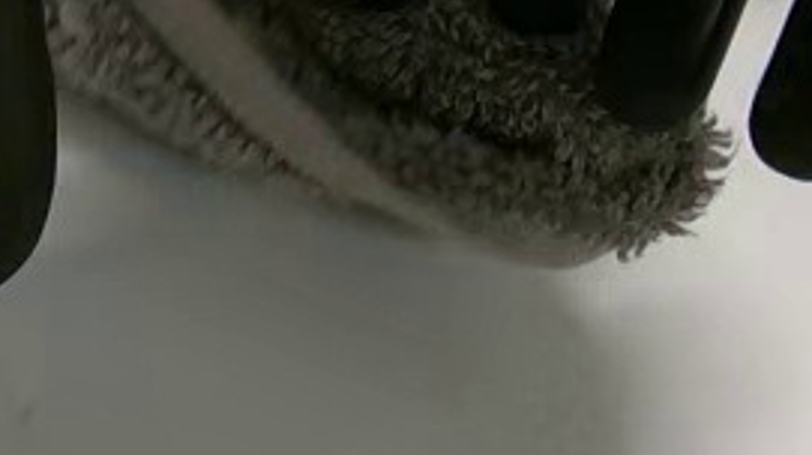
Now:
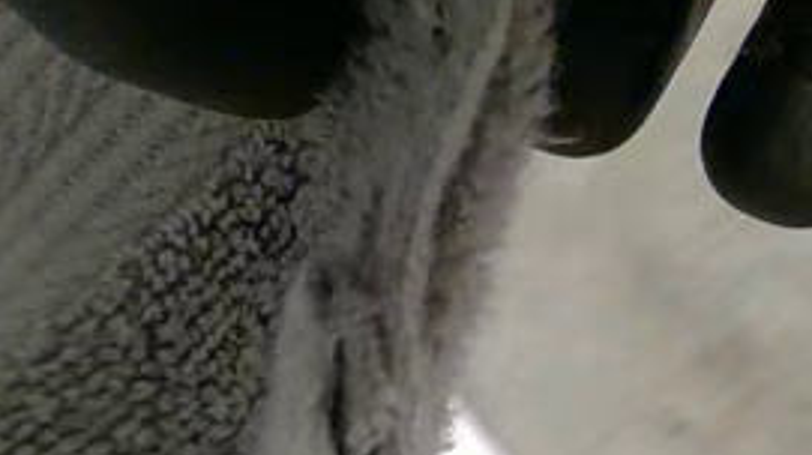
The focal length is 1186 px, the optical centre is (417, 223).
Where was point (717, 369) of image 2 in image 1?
out of view
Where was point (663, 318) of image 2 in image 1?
out of view
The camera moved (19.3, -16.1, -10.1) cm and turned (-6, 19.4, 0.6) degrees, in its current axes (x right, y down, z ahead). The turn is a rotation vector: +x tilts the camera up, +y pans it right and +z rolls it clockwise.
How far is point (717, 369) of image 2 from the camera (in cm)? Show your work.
Match in image 1: out of view, so can't triangulate
Estimated depth ≈ 70.6 cm
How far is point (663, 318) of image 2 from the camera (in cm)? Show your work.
Match in image 1: out of view, so can't triangulate
Estimated depth ≈ 71.4 cm
